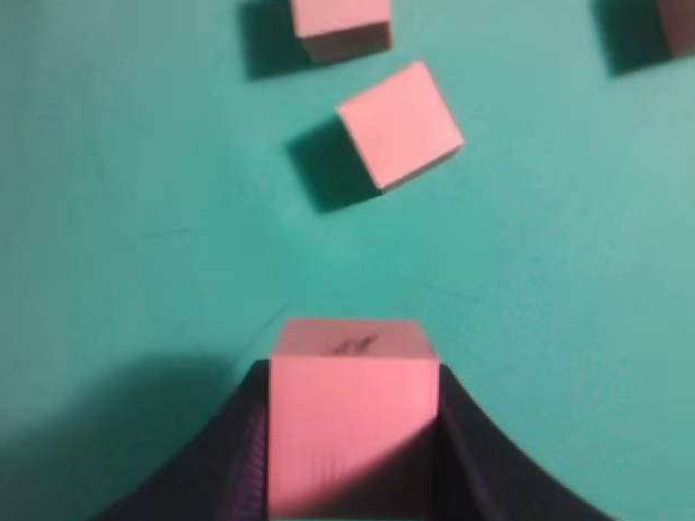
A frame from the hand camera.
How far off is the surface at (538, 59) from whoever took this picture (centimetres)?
The surface at (538, 59) sits about 18.8 centimetres away.
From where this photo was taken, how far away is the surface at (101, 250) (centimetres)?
I'd say 21.1 centimetres.
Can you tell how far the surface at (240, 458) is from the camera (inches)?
Roughly 3.5 inches from the viewpoint.
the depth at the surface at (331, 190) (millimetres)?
The depth is 199 millimetres.
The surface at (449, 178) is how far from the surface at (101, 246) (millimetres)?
approx 135 millimetres
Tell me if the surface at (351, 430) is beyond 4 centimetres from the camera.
yes
